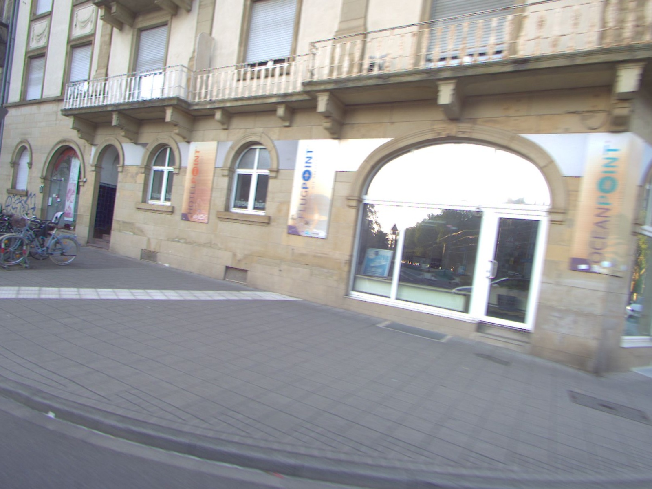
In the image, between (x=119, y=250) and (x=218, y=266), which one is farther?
(x=119, y=250)

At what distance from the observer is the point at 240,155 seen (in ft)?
36.1

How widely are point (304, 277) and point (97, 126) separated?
1017 cm

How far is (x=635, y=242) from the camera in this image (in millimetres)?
7169

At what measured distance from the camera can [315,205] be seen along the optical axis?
30.9 ft

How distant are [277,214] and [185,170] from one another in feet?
12.1

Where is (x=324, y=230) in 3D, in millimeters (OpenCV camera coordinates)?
(-46, -299, 9254)

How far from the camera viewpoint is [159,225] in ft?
39.7

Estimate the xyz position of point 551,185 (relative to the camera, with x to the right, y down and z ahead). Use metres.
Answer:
(3.89, -0.98, 7.19)

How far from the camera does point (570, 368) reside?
671 cm

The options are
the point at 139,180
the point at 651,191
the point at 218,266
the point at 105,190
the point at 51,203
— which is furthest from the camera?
the point at 51,203

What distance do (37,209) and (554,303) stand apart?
1814 cm

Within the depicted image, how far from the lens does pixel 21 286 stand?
6946 mm

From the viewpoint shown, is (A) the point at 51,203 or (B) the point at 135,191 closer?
(B) the point at 135,191

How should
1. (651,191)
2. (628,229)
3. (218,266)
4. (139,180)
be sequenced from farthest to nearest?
1. (139,180)
2. (218,266)
3. (651,191)
4. (628,229)

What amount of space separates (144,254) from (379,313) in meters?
7.99

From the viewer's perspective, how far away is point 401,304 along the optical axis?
8522mm

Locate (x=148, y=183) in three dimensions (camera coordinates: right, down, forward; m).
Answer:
(-5.74, -1.88, 12.72)

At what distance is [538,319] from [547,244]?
1256 mm

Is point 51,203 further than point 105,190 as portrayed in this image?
Yes

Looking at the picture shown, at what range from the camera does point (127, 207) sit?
13.0 meters

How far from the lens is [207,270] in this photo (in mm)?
11009

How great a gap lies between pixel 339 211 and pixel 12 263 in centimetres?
747
